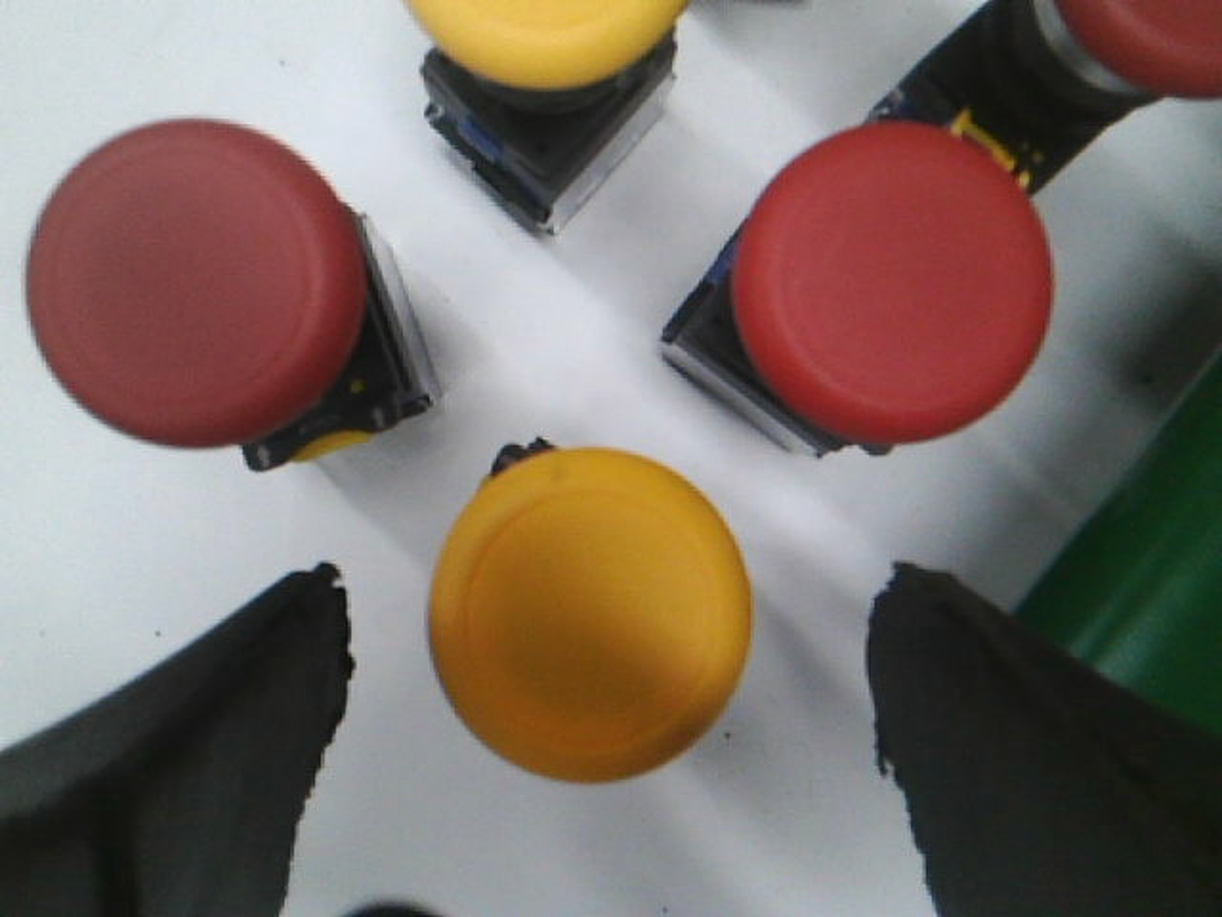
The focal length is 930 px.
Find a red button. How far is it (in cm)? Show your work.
Location: (197, 268)
Opposite edges: (27, 283), (365, 283)
Apparent size = 365 - 27 = 338 px
Actual size ~ 3.8 cm
Depth = focal length * actual size / apparent size = 930 * 3.8 / 338 = 10.5 cm
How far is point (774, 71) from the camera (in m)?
0.187
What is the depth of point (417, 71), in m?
0.185
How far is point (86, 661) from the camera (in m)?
0.178
